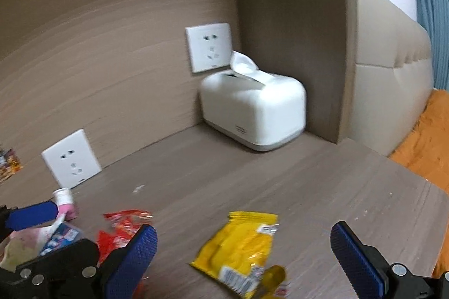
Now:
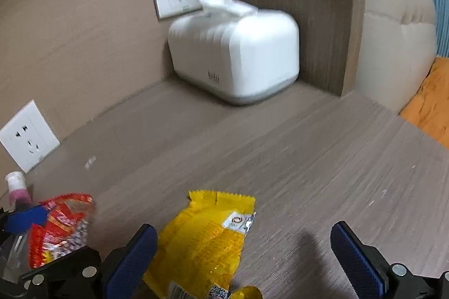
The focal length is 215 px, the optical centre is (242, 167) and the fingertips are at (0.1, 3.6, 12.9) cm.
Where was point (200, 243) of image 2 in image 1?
[243, 241]
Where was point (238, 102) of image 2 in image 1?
[259, 149]
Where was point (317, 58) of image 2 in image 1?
[319, 112]
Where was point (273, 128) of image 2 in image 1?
[286, 169]
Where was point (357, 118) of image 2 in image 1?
[348, 160]
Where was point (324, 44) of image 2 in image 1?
[325, 103]
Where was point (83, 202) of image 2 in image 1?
[142, 217]
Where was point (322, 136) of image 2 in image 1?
[322, 174]
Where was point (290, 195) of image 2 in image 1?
[300, 213]
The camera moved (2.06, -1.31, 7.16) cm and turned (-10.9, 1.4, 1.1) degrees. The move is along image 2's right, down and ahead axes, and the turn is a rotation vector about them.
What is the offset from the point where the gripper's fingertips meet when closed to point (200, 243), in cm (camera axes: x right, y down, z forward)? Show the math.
Same point in image 1: (243, 241)
Lens distortion: small
With the camera's turn undone = (243, 241) rotated by (10.9, -1.4, -1.1) degrees = (239, 198)
Disparity in y = 198 - 243 = -45 px
Pixels from centre = 198 - 167 = 31 px
Depth = (focal length * move down - pixels from centre * move ahead) / disparity = (215 * (-1.31) - 31 * 7.16) / (-45) = (-281.65 - 221.96) / (-45) = -503.61 / (-45) = 11.2 cm
Right of the camera ~ -2.4 cm
Down from the camera ~ 4.2 cm
From the fingertips = (right, down, depth) - fingertips = (-2.4, 4.2, 11.2) - (0.1, 3.6, 12.9) = (-2.5, 0.6, -1.7) cm
Between the fingers? maybe
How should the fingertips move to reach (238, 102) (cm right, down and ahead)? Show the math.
Same point in image 1: (259, 149)
Lens distortion: too large to triangulate
Estimated depth ~ 22.4 cm
Right of the camera ~ -0.5 cm
Down from the camera ~ -7.0 cm
From the fingertips = (right, down, depth) - fingertips = (-0.5, -7.0, 22.4) - (0.1, 3.6, 12.9) = (-0.6, -10.6, 9.5) cm
Between the fingers? no
